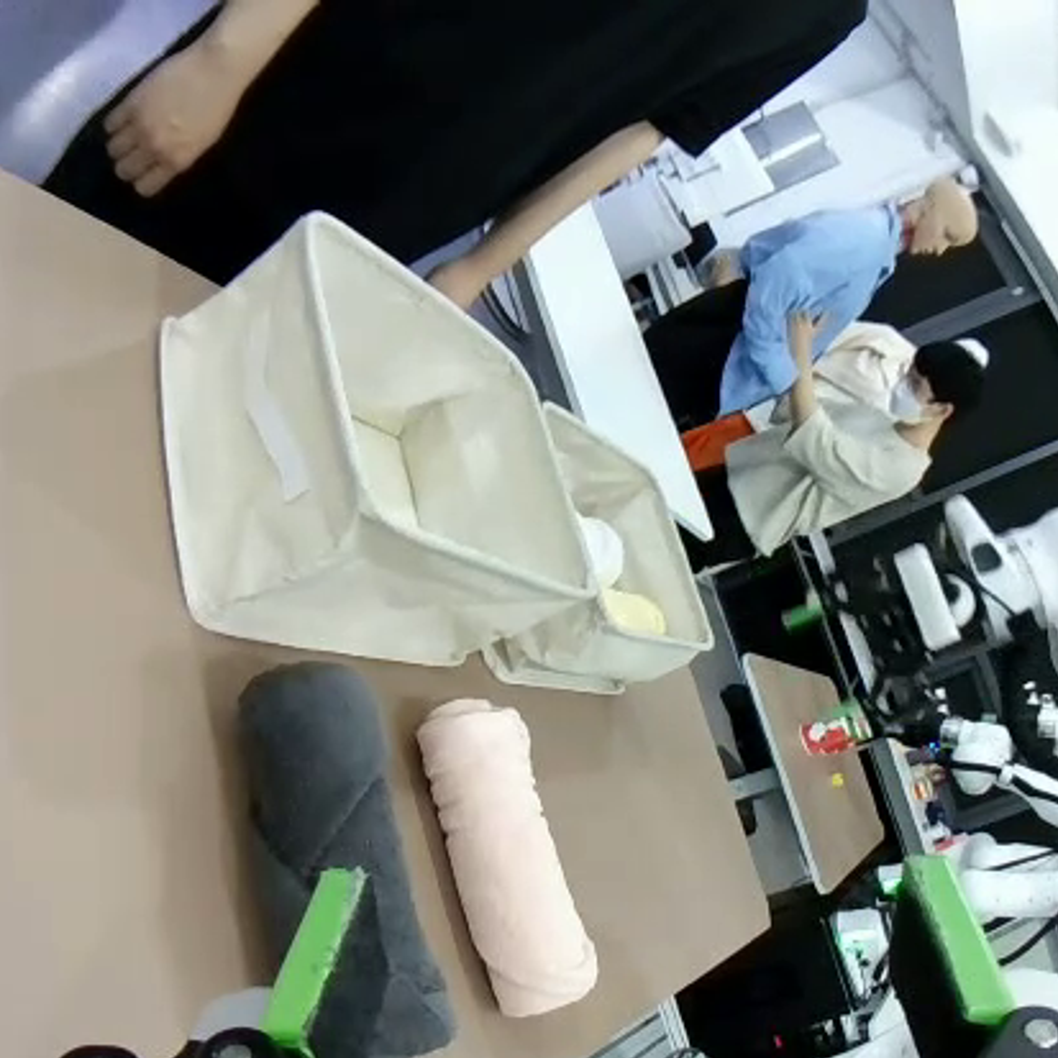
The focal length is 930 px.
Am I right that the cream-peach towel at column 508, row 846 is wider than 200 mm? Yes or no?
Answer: no
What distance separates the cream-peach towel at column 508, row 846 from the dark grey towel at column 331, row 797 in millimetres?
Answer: 175
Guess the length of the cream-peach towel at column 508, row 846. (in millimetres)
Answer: 214
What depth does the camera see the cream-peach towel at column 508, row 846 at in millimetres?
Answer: 587
